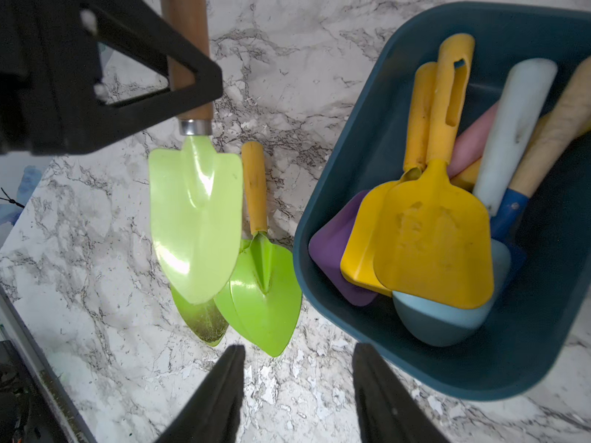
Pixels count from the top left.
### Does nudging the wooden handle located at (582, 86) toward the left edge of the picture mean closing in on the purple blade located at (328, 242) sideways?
yes

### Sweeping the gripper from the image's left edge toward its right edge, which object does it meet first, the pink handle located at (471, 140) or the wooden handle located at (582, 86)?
the pink handle

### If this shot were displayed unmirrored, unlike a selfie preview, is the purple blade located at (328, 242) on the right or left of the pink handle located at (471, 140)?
left

